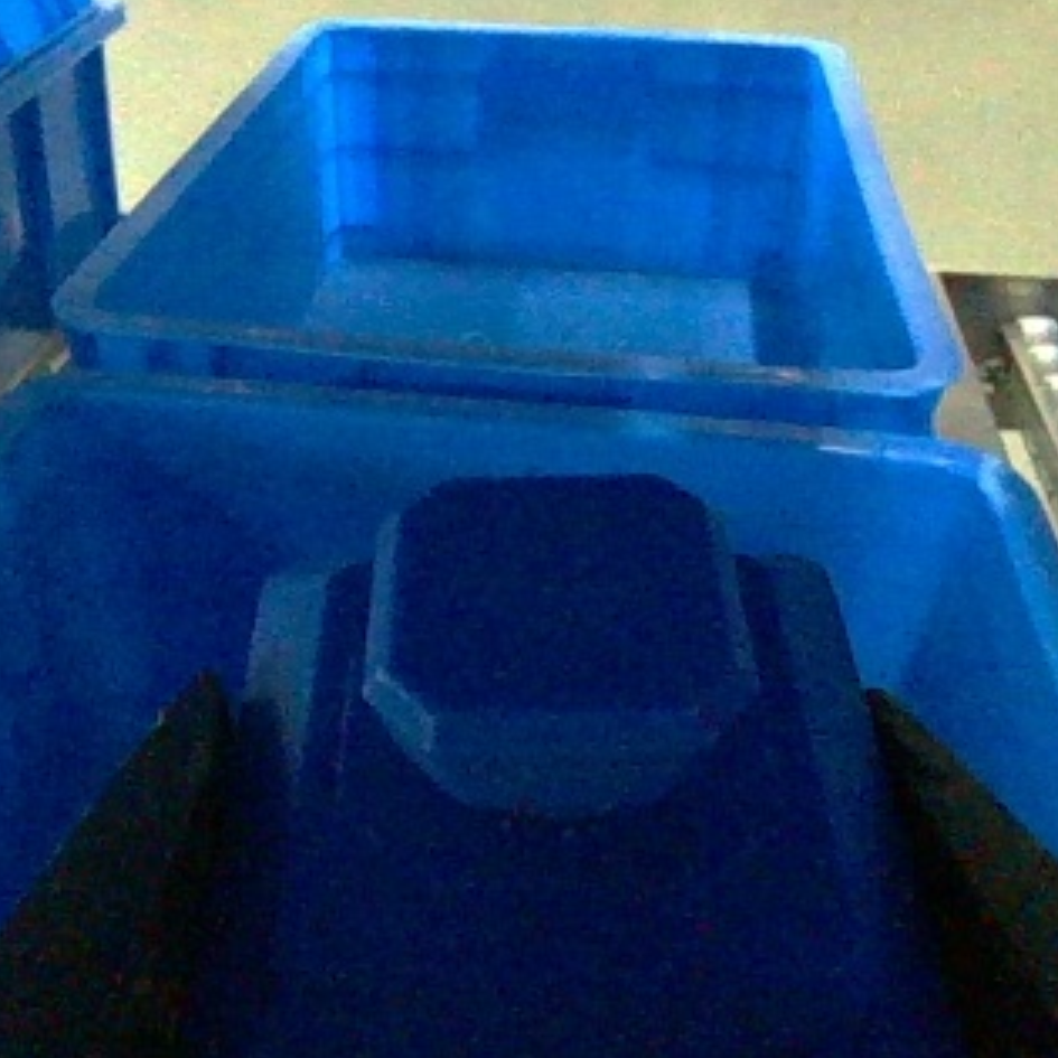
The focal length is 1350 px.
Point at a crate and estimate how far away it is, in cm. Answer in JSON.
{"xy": [653, 223], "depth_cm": 83.5}
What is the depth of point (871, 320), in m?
0.536
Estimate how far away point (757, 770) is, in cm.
8.0
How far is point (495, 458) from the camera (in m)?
0.434
